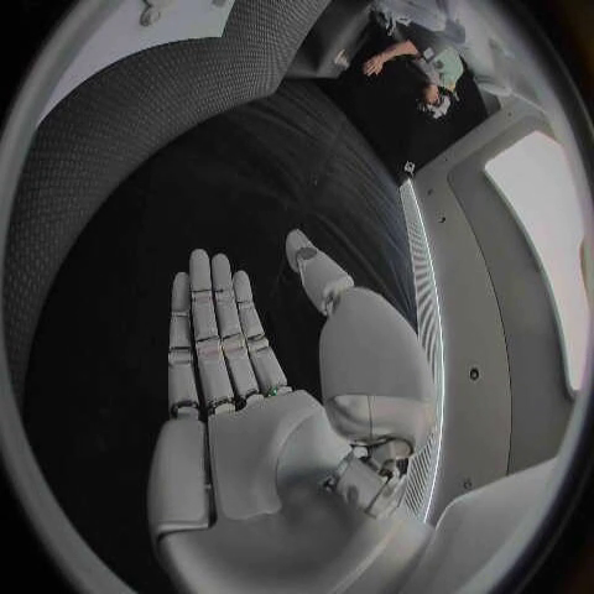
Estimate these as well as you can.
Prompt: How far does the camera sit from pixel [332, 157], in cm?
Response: 129.7 cm

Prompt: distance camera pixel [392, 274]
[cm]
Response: 151.6 cm

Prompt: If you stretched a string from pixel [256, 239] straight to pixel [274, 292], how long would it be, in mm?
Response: 203 mm

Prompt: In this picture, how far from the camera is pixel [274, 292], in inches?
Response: 27.7 in

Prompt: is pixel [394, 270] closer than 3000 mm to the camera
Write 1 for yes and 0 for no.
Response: 1

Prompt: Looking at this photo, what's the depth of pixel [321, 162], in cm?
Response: 116.5 cm

